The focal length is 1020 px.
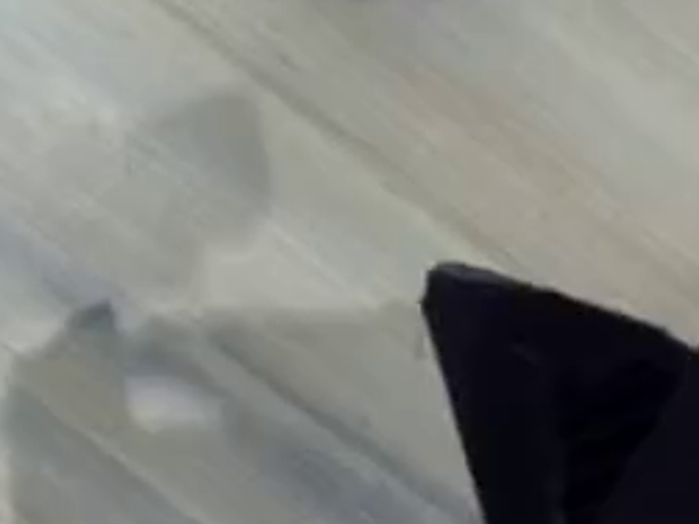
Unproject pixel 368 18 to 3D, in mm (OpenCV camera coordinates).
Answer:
(7, -94, 393)

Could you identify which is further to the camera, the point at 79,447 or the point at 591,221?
the point at 591,221

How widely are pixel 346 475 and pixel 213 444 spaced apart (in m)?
0.051

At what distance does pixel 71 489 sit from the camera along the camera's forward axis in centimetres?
37.2

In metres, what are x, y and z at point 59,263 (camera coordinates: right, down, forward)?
(-0.108, 0.001, 0.371)

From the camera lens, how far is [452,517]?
1.301ft

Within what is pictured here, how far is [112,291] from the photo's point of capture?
375 millimetres

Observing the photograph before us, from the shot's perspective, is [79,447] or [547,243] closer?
[79,447]

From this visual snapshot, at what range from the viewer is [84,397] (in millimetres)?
373

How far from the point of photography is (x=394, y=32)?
0.394 meters

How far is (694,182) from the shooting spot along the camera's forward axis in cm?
41.4

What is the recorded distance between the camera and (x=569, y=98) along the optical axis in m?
0.406

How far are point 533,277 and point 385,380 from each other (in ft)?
0.225

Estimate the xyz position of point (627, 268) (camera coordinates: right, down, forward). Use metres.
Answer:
(0.104, 0.002, 0.409)

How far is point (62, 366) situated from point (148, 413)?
0.037 meters

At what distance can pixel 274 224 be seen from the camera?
0.386m

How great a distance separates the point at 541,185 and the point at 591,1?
0.074 m

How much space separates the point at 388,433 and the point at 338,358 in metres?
0.034

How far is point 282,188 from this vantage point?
1.268 feet

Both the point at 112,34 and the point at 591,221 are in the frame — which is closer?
the point at 112,34

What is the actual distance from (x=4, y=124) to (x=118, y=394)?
0.111 m
